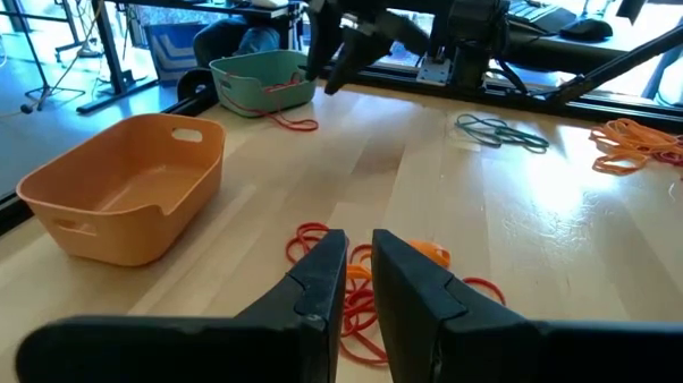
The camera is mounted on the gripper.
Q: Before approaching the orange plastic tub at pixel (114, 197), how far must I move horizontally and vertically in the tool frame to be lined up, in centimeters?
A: left by 20.1, then down by 7.1
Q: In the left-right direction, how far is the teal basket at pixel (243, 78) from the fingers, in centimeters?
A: left by 11.6
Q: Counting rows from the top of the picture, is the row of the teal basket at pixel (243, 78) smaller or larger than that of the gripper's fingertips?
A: smaller
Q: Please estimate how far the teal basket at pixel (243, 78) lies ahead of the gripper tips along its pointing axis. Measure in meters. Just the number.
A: 0.400
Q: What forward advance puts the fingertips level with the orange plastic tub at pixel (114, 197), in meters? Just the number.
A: 0.210
